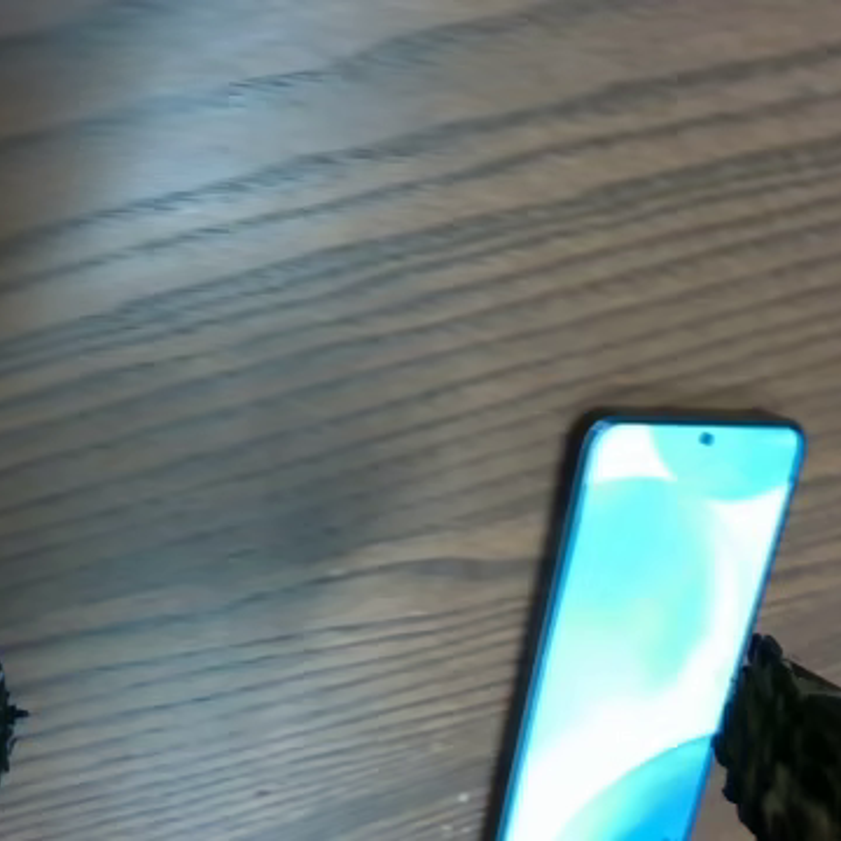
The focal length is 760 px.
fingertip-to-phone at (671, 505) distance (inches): 5.0
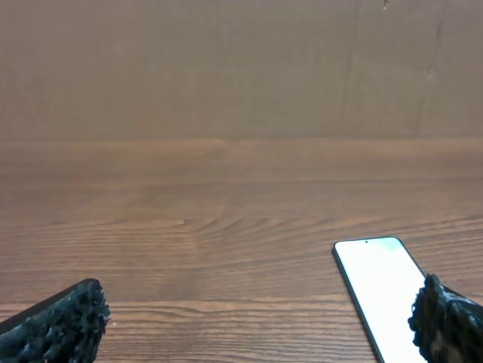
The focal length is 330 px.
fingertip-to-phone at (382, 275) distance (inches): 10.1
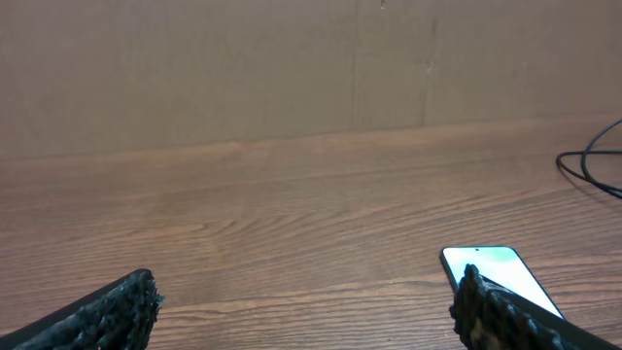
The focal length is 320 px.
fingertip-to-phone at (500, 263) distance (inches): 11.3
